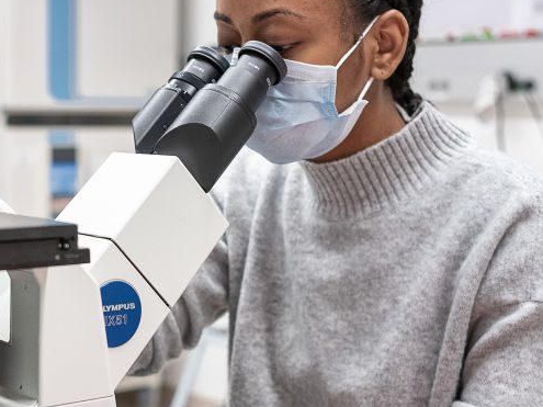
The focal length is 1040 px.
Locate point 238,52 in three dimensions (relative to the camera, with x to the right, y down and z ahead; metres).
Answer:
(-0.03, -0.15, 1.02)

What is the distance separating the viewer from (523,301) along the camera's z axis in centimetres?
104

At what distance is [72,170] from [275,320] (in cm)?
194

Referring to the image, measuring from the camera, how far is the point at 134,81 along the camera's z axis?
3.22 meters

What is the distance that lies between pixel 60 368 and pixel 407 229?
55 cm

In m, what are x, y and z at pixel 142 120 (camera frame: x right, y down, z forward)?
(-0.12, -0.08, 0.96)

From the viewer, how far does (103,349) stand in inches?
29.4

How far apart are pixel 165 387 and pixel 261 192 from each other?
7.67 ft

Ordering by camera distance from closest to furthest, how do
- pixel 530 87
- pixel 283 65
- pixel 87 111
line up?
pixel 283 65 < pixel 530 87 < pixel 87 111

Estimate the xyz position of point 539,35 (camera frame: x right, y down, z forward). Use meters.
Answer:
(0.63, -0.40, 2.56)

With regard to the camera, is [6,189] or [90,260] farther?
[6,189]

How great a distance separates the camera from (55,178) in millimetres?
3051

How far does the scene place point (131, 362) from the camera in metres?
0.82

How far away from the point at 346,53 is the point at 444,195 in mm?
191

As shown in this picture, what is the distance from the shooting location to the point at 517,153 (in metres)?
2.65

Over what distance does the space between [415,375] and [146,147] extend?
1.32 feet

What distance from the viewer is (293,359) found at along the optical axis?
1.20m

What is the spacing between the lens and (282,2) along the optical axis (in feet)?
3.56

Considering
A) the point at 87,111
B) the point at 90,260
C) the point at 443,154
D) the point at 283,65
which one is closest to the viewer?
the point at 90,260

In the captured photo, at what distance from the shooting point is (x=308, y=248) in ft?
4.04

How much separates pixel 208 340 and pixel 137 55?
99 centimetres

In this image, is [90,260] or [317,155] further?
[317,155]

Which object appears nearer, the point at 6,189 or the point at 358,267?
the point at 358,267
